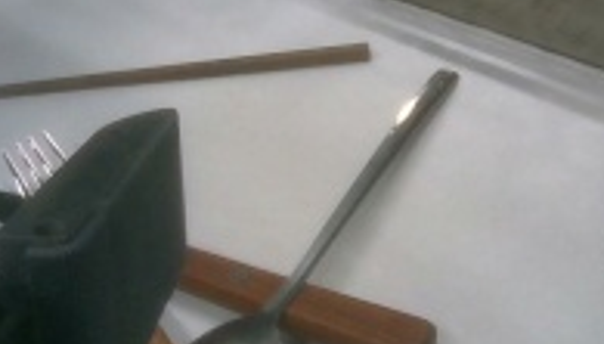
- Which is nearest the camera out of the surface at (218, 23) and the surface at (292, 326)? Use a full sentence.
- Of the surface at (218, 23) and the surface at (292, 326), the lower depth value goes to the surface at (292, 326).
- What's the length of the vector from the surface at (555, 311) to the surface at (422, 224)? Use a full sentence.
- The 3D distance between the surface at (555, 311) and the surface at (422, 224) comes to 5.1 cm.
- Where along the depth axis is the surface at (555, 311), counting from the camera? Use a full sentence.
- Relative to the camera, the surface at (555, 311) sits at a depth of 19.2 cm.
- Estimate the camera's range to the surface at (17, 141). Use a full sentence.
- Looking through the camera, the surface at (17, 141) is about 30.8 cm away.
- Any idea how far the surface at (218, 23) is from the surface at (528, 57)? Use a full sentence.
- Measured point to point, the surface at (218, 23) and the surface at (528, 57) are 15.6 cm apart.
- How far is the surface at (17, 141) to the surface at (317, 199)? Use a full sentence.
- The segment joining the surface at (17, 141) and the surface at (317, 199) has a length of 15.0 cm.
